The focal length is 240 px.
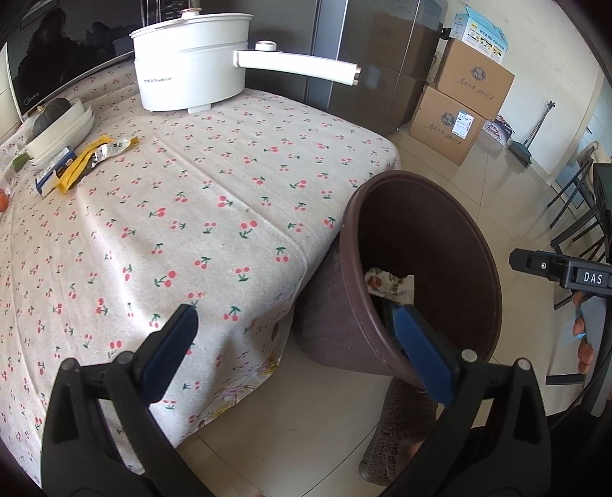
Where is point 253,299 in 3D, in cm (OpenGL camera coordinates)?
(-2.9, -4.0, -15.7)

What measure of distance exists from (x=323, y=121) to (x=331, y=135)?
0.166 ft

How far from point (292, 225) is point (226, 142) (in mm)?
163

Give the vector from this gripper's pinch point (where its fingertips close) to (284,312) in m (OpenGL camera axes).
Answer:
(-0.011, -0.037, -0.099)

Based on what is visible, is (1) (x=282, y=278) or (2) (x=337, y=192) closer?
(1) (x=282, y=278)

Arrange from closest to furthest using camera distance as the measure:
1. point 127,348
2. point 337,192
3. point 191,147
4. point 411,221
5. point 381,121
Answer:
point 127,348 < point 337,192 < point 191,147 < point 411,221 < point 381,121

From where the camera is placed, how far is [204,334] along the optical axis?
0.136 metres

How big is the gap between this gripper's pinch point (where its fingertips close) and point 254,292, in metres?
0.040

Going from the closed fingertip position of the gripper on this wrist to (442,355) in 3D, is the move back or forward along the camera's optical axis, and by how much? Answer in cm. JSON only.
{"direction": "back", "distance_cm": 6.7}

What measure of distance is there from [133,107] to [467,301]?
0.729 metres

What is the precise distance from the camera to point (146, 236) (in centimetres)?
17.7

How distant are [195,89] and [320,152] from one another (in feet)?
0.794

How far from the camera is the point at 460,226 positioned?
28.8 cm

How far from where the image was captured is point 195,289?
0.153 meters

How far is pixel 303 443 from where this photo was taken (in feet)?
1.058

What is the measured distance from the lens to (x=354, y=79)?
290 mm

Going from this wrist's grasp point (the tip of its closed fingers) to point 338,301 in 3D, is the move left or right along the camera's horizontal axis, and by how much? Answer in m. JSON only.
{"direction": "right", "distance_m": 0.041}

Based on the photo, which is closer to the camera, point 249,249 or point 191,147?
point 249,249

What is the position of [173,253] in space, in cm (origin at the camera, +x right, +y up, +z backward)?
(-9.7, -1.0, -16.9)

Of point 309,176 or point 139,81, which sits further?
point 139,81

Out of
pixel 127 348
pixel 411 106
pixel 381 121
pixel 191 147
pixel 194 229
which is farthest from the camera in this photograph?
pixel 411 106

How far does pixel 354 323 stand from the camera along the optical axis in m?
0.196

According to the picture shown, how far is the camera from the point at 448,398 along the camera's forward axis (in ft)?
0.171

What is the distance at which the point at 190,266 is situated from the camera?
0.165 metres

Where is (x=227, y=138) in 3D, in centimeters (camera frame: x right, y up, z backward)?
(-9.2, 13.7, -28.5)

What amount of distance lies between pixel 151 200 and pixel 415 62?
3.318 ft

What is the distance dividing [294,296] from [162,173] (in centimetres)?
20.0
